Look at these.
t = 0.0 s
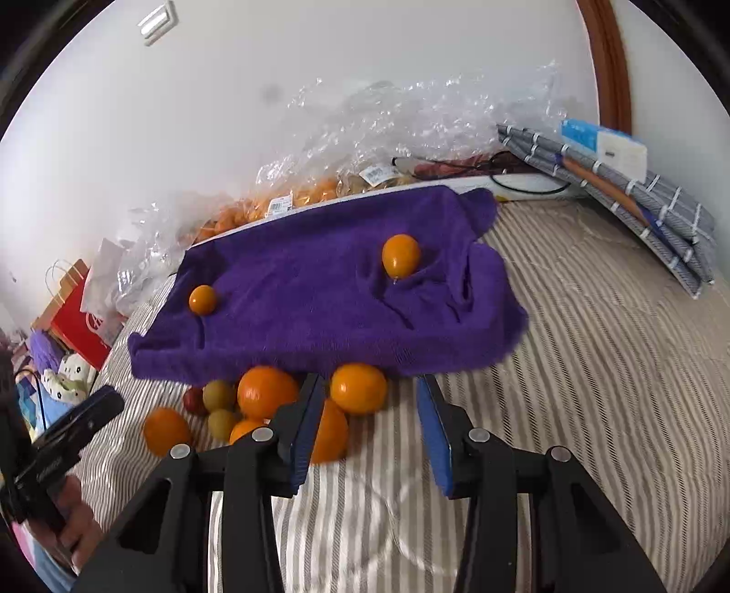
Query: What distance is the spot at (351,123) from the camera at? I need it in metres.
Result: about 0.373 meters
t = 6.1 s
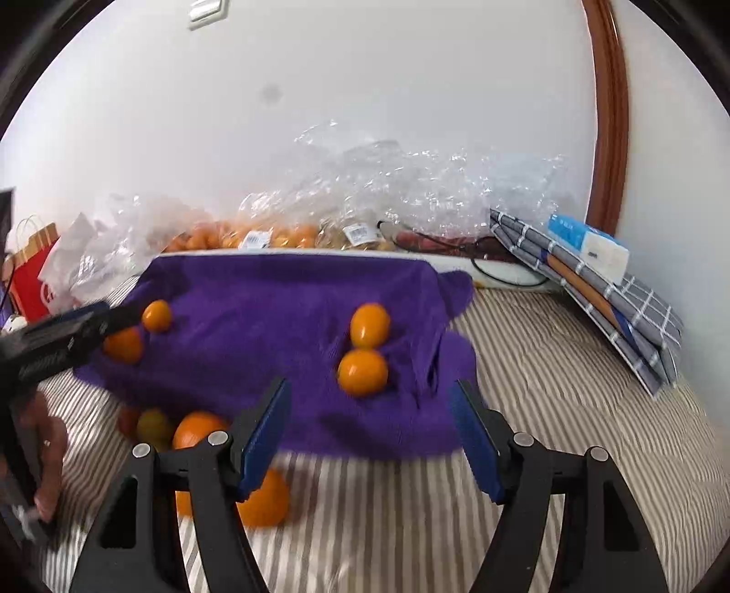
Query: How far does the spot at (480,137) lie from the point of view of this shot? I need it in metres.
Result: about 0.387 meters
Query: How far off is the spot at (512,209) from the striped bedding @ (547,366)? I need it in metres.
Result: about 0.289 meters
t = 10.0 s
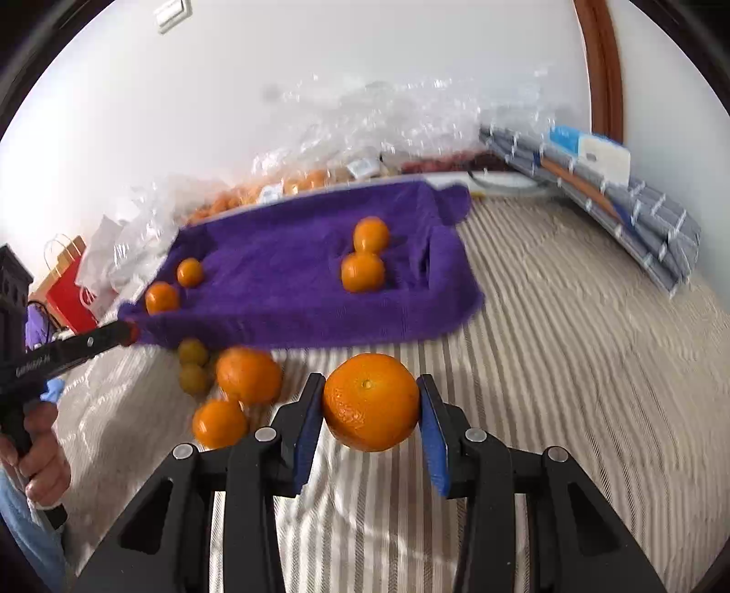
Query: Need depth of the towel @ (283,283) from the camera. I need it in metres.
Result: about 0.250 meters
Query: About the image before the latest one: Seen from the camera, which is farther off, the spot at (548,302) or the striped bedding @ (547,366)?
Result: the spot at (548,302)
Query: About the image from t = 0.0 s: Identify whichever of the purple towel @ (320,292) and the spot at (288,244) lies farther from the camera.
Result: the spot at (288,244)
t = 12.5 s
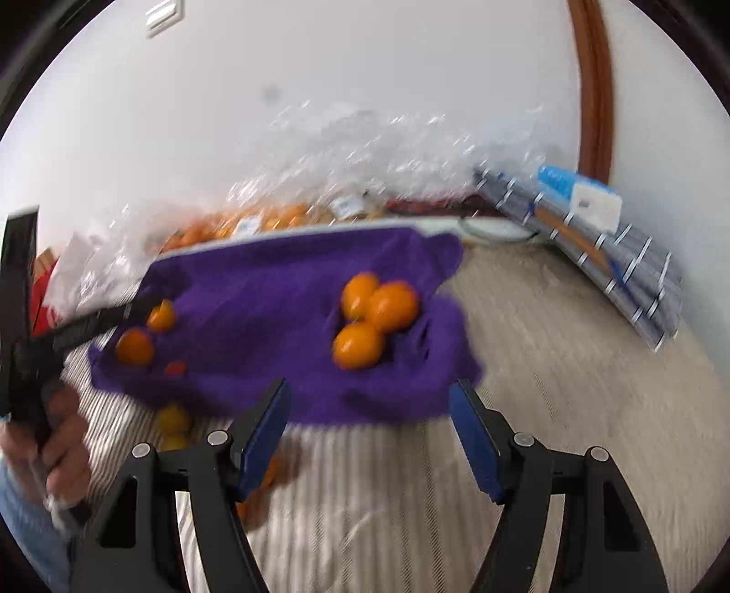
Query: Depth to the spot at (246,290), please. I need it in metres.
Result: about 0.288 meters
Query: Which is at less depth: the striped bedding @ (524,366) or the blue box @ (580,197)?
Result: the striped bedding
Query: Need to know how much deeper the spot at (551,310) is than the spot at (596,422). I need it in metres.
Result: about 0.091 meters
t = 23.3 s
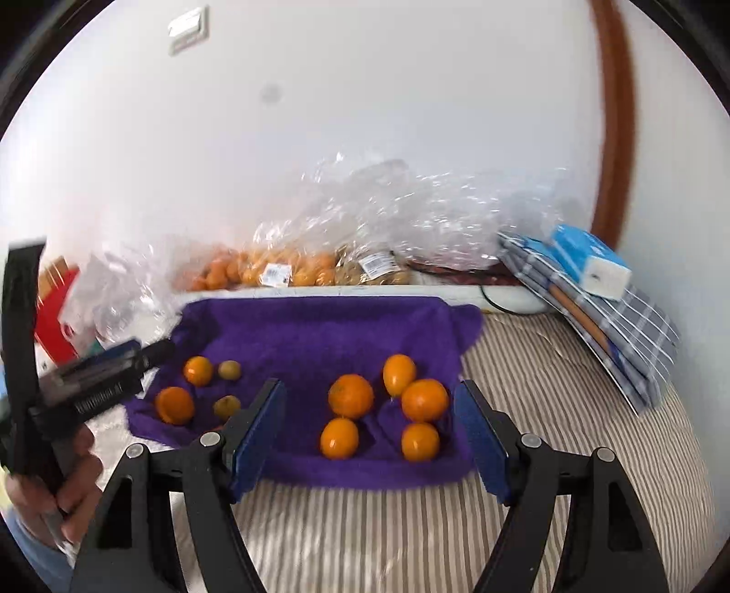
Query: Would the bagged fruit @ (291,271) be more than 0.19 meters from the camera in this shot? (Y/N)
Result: Y
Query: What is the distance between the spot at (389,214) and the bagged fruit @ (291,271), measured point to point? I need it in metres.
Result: about 0.172 meters
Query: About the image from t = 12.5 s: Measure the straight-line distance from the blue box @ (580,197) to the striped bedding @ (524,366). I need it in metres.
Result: about 0.247 meters
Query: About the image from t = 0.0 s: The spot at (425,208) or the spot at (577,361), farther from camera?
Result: the spot at (425,208)
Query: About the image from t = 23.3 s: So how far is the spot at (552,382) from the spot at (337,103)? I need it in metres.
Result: about 0.487 meters
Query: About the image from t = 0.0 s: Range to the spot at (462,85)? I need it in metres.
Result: about 0.292 meters
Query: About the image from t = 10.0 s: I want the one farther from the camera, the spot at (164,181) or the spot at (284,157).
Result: the spot at (284,157)
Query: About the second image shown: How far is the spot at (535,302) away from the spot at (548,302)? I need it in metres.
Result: about 0.023 meters
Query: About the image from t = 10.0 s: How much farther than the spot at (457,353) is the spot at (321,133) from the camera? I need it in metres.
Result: about 0.240 meters
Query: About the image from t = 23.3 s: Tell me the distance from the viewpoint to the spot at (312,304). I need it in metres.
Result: about 0.346 meters
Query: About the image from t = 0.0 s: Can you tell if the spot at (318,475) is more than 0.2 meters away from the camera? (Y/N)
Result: N
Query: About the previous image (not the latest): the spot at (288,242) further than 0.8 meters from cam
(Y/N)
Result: N
